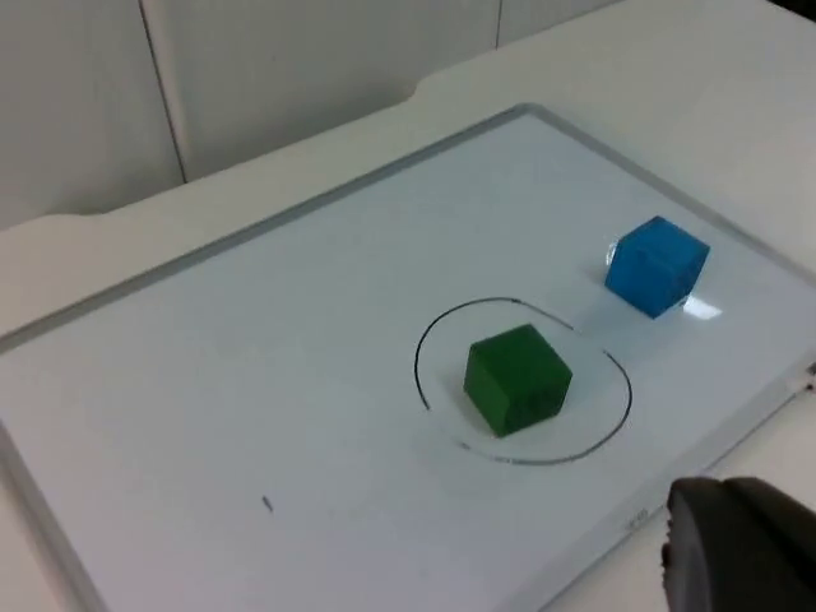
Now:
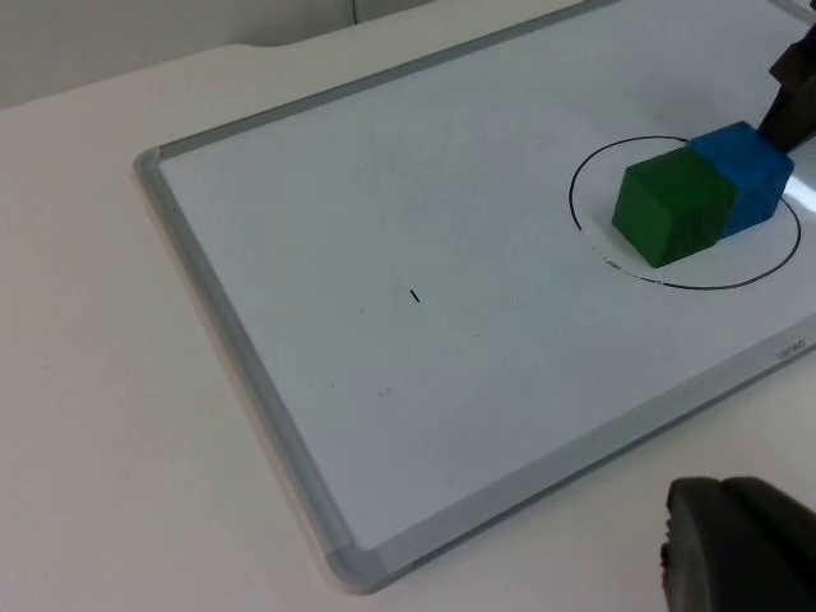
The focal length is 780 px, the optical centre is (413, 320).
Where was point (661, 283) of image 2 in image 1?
[510, 462]
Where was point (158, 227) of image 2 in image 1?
out of view
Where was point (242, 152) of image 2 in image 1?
[73, 345]
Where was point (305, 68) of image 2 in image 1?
[137, 238]
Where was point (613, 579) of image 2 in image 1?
out of view
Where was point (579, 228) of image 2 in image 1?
[427, 408]
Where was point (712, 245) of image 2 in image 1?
[553, 415]
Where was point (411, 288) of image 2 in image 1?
[263, 496]
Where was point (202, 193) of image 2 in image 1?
[28, 400]
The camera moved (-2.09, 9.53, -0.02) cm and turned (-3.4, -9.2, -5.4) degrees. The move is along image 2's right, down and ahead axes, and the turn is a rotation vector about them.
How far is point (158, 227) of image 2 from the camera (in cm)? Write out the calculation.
Match in image 1: out of view, so can't triangulate
Depth ≈ 56.5 cm
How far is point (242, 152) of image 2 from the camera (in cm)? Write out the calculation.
Match in image 1: (73, 345)
Lens distortion: small
With the camera's turn undone = (73, 345) rotated by (3.4, 9.2, 5.4) degrees = (214, 274)
Parallax in y = 274 - 152 = 122 px
Pixels from centre = 274 - 320 = -46 px
Depth = (focal length × move down - pixels from centre × move ahead) / parallax = (780 × 9.53 - (-46) × (-0.02)) / 122 = (7433.4 - 0.92) / 122 = 7432.48 / 122 = 60.9 cm
